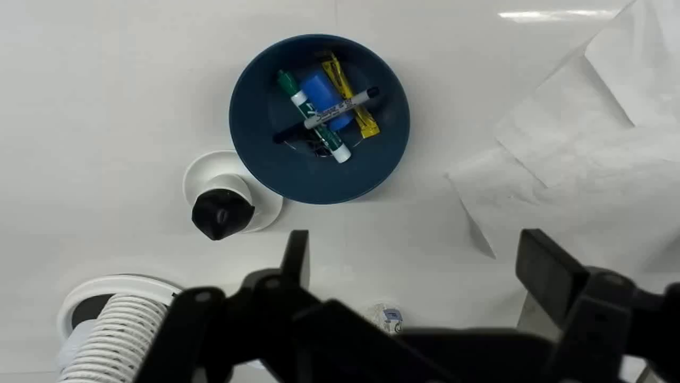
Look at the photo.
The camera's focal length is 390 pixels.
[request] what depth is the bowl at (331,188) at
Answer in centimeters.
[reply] The depth is 44 centimeters.
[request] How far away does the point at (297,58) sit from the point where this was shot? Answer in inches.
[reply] Around 16 inches.
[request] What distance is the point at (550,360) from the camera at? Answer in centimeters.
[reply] Approximately 8 centimeters.
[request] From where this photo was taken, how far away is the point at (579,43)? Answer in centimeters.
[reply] Around 41 centimeters.
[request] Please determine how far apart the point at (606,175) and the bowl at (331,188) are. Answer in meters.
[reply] About 0.34 meters apart.
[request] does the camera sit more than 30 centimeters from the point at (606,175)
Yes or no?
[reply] Yes.
